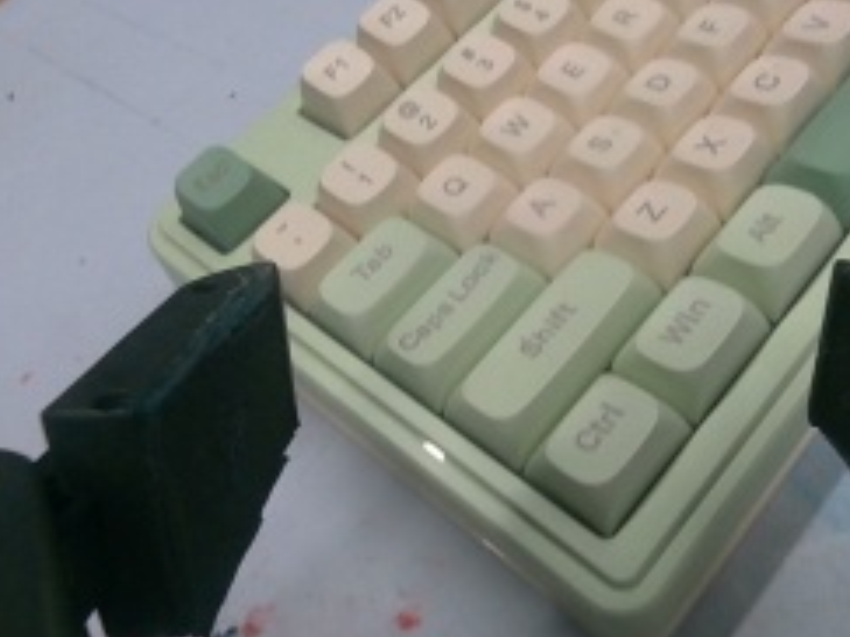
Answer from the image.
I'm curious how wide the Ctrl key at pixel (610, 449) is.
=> Looks like 1.7cm.
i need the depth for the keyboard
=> Its depth is about 14.6cm.
